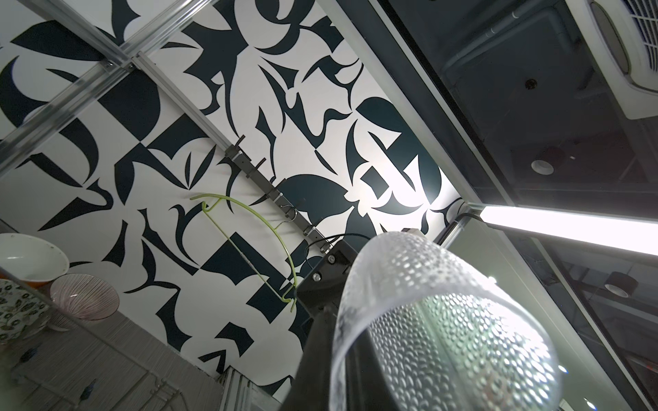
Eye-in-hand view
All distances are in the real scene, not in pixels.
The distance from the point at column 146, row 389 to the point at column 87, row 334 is 6.3 inches.
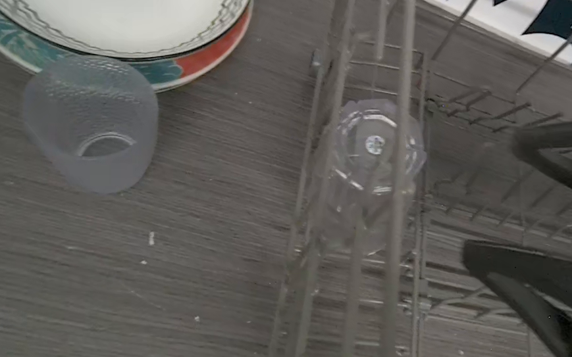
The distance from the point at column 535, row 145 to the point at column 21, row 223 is 13.7 inches.
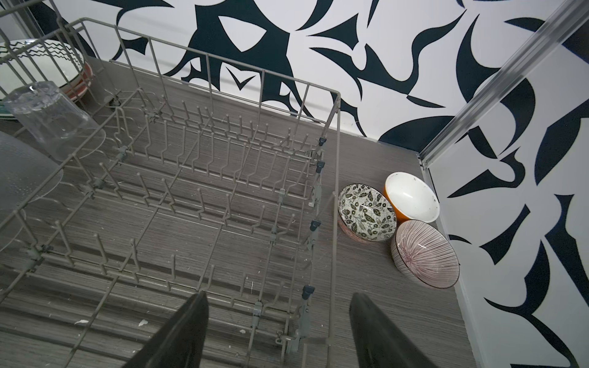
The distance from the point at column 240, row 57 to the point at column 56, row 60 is 16.9 inches.
